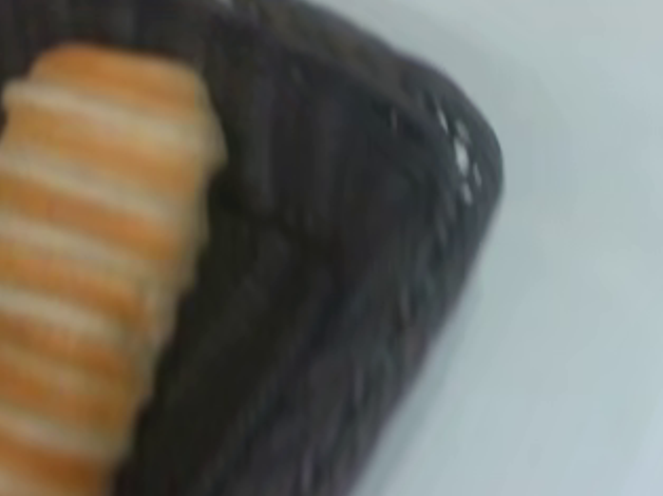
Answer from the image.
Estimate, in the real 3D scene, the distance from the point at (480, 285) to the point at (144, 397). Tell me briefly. roughly 115 millimetres
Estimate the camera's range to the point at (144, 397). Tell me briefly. The depth is 360 millimetres.
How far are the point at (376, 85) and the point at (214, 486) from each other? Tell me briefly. ~134 millimetres
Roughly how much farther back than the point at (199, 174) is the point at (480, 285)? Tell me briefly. Just about 61 millimetres.
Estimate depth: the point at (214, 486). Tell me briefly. The camera is 379 millimetres from the point at (214, 486).
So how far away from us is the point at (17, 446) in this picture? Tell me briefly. The depth is 332 millimetres.
